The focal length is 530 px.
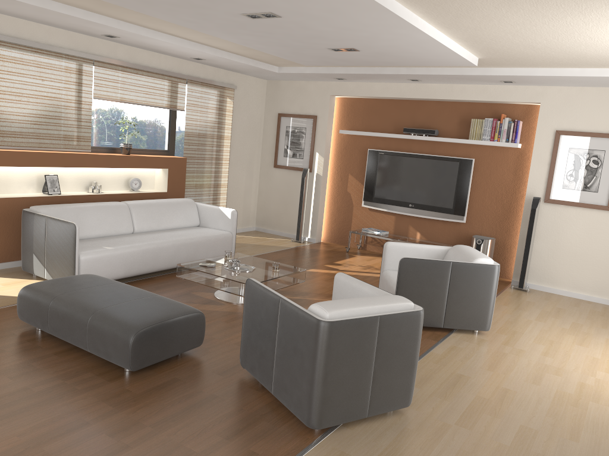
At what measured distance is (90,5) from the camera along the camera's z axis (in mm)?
4717

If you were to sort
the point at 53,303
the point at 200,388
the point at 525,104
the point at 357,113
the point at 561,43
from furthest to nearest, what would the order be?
the point at 357,113
the point at 525,104
the point at 561,43
the point at 53,303
the point at 200,388

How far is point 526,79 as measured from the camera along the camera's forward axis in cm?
604

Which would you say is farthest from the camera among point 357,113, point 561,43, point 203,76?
point 357,113

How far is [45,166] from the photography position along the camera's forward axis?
5.61 metres

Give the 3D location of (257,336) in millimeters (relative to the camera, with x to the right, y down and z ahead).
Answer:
(-297, 685, 3312)

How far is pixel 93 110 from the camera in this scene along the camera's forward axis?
6.37 m

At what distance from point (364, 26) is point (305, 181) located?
4.10 m

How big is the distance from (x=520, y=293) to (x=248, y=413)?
4.50 m

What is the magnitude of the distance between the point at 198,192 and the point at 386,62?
339 cm

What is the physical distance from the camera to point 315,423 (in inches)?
111

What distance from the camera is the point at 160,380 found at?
3.32 meters

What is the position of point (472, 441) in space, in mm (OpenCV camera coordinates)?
(940, 1196, 2951)

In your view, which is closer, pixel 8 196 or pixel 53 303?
pixel 53 303

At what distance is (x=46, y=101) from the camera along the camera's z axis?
559 centimetres

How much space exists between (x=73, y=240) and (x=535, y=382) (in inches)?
157

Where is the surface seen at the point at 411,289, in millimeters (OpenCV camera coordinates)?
(939, 538, 4613)

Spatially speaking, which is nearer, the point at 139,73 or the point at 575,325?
the point at 575,325

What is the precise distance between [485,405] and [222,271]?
258 centimetres

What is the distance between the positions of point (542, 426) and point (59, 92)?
548 centimetres

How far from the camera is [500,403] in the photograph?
3.45 meters

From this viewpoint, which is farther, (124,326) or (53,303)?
(53,303)

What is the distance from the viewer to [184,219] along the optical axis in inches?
260
